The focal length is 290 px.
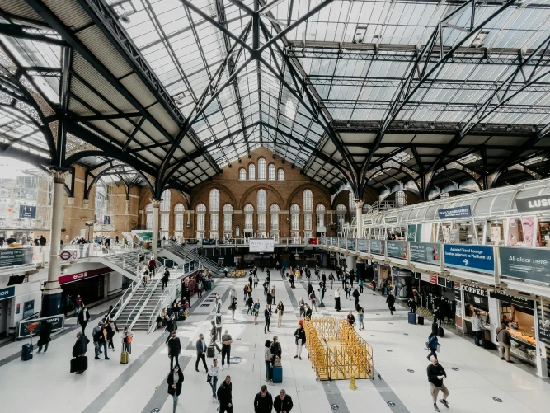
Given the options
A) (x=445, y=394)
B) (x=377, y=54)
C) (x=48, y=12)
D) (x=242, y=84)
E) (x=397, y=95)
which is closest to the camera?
(x=445, y=394)

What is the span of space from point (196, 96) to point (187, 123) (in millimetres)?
2107

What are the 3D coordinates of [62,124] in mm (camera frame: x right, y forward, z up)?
(-10608, 14665, 4107)

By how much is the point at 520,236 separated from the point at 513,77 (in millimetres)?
11536

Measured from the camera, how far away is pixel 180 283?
1918 centimetres

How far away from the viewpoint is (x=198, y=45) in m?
15.8

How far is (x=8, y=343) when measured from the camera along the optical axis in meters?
12.3

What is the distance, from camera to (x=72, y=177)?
25925mm

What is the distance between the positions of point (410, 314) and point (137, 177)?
36.3 metres

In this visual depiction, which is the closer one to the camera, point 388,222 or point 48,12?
point 48,12

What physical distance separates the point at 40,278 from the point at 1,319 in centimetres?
228

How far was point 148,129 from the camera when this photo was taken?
20.4 meters

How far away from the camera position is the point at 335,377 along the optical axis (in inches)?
344

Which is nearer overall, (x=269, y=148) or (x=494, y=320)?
(x=494, y=320)

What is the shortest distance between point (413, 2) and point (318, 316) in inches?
623

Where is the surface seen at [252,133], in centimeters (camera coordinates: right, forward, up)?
(-268, 3524, 892)

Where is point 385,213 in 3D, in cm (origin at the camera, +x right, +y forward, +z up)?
(849, 2179, -58)

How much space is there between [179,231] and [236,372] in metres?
34.5

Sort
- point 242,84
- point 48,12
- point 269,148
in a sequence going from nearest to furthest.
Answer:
point 48,12 < point 242,84 < point 269,148

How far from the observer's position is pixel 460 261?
378 inches

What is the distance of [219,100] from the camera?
75.6ft

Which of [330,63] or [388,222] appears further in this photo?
[388,222]

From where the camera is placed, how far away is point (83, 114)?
1563 cm
